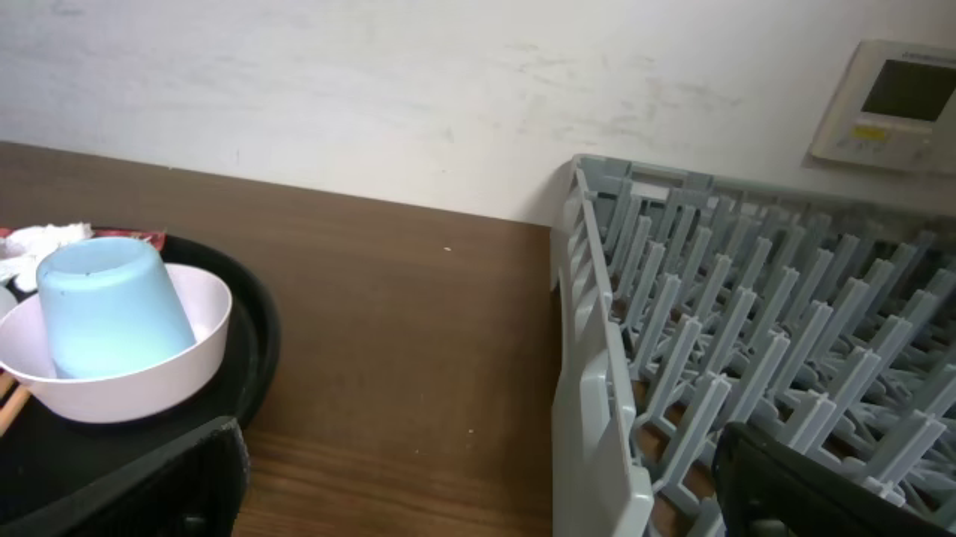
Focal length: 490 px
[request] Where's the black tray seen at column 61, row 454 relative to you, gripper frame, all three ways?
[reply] left by 9.0 inches, then down by 5.3 inches, then forward by 4.9 inches
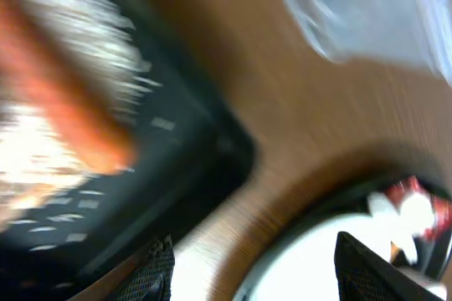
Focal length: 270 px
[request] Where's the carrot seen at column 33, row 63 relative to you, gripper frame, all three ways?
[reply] left by 3.9 inches, then up by 2.1 inches, then forward by 2.1 inches
